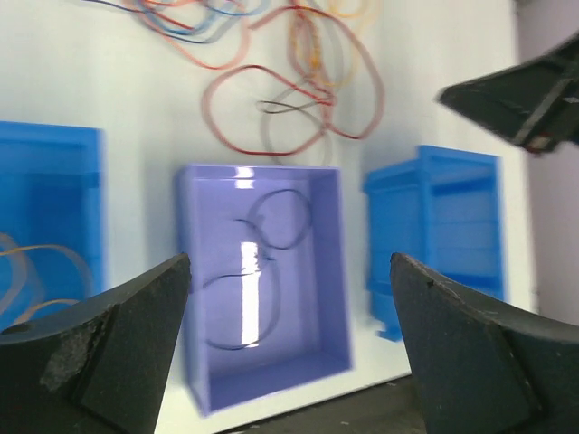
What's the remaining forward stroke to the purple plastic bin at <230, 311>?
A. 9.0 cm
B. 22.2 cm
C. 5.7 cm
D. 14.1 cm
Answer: A
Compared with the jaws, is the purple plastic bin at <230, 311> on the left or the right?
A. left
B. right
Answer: A
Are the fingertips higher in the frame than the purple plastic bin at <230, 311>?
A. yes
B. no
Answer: A
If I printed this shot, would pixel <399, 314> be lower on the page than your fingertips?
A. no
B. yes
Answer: B
